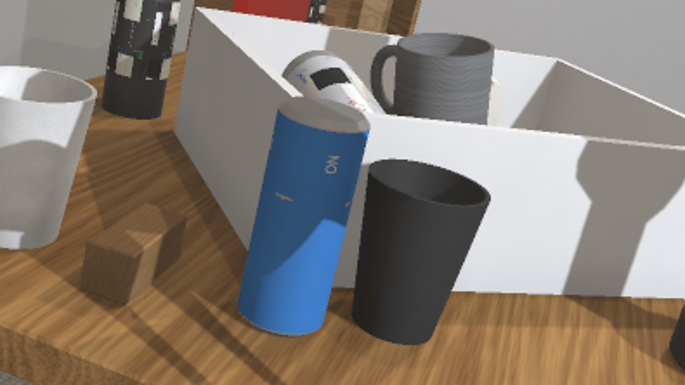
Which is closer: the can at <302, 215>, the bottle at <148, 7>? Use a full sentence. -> In this photo, of the can at <302, 215> and the bottle at <148, 7>, the one closer to the camera is the can.
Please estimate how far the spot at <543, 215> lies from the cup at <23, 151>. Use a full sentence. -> The distance from the spot at <543, 215> to the cup at <23, 151> is 35.7 cm.
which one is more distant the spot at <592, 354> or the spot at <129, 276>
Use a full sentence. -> Of the two, the spot at <592, 354> and the spot at <129, 276>, the farther is the spot at <592, 354>.
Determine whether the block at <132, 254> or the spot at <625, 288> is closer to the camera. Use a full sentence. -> Of the block at <132, 254> and the spot at <625, 288>, the lower depth value goes to the block at <132, 254>.
